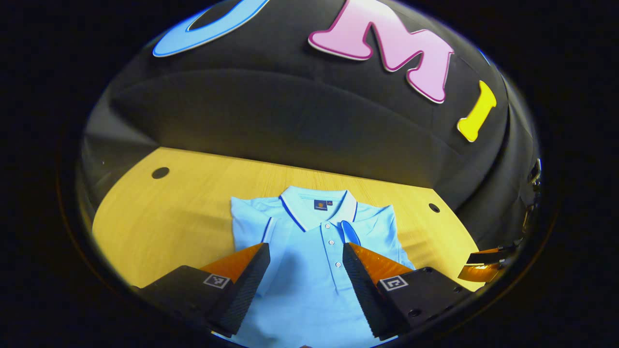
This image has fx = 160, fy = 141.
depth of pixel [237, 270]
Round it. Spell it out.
eight centimetres
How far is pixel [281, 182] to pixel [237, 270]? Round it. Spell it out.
twenty-seven centimetres
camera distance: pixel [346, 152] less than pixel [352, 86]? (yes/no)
no
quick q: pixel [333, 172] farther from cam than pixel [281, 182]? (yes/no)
yes
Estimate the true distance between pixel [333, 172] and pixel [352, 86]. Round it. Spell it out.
twenty-seven centimetres
